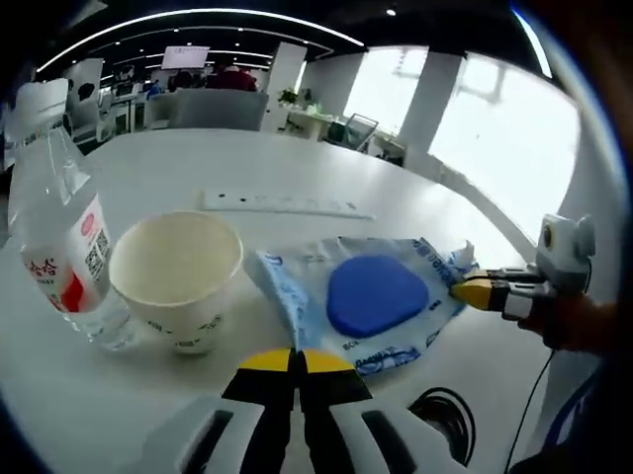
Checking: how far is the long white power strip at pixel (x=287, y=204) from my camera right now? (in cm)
Estimated at 32.5cm.
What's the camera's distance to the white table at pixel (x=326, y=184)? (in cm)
It's 43.1cm away.
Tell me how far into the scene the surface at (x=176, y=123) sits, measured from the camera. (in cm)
I'd estimate 69.2cm.
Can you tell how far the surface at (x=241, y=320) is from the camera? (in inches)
It's about 6.6in away.
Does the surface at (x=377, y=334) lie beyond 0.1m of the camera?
yes
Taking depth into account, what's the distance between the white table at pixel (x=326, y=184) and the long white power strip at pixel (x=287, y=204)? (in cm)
14.7cm
